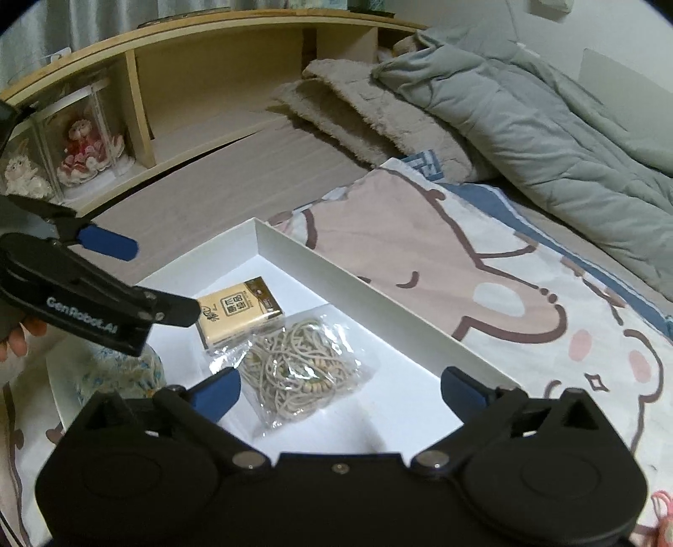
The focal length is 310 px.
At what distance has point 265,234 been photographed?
1.096 ft

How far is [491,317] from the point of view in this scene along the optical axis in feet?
1.032

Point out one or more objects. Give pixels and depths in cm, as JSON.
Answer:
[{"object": "grey quilt", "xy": [525, 118], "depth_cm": 44.4}, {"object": "wooden shelf", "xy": [202, 46], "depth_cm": 57.2}]

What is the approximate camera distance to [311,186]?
50.9 cm

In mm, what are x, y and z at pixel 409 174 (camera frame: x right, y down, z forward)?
(101, -180, 450)

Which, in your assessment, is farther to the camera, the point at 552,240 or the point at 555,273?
the point at 552,240

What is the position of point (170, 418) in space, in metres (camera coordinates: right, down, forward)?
(-0.047, 0.034, 0.070)

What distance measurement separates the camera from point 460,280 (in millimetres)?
356

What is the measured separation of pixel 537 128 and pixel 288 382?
1.934 ft

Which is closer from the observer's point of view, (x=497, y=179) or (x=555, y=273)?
(x=555, y=273)

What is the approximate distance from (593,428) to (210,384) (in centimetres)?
12.6

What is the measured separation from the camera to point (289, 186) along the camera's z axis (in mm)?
503

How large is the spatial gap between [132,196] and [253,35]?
614 millimetres

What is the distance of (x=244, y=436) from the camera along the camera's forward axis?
0.712 ft

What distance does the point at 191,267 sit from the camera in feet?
0.967

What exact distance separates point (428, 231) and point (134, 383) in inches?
14.91

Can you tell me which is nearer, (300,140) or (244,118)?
(300,140)

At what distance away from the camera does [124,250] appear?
0.630 feet
